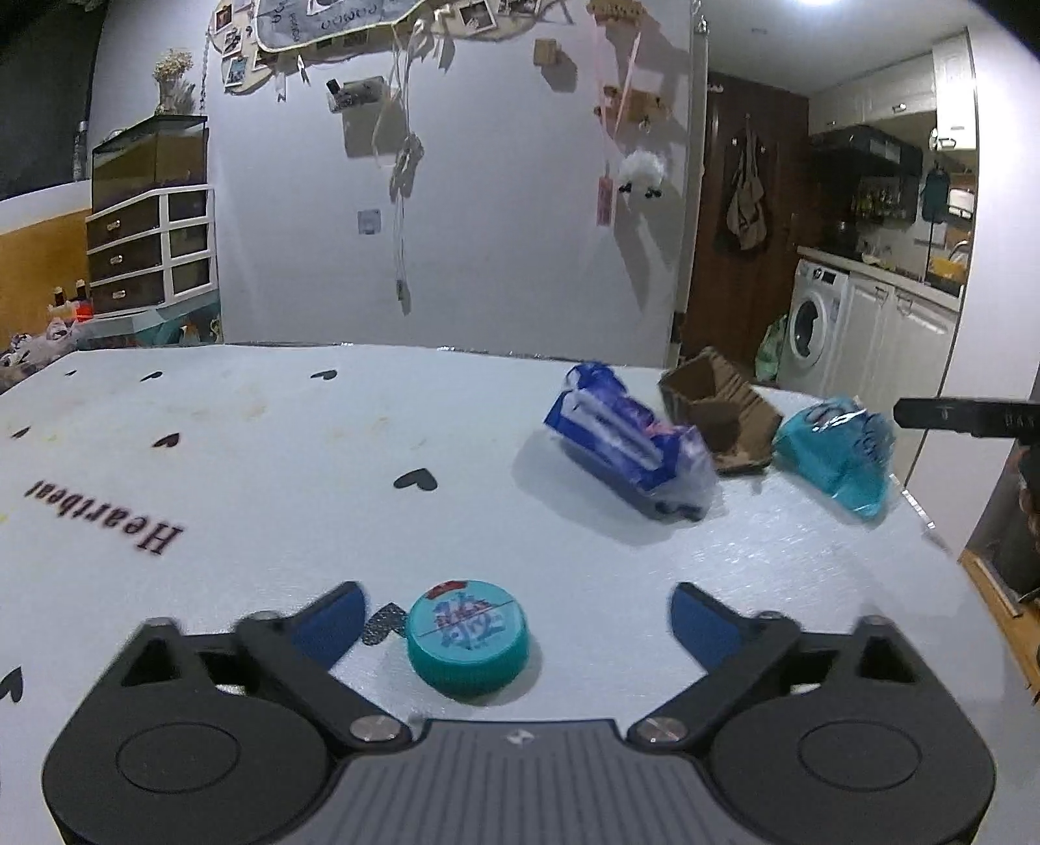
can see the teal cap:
Yes.
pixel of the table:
(273,455)
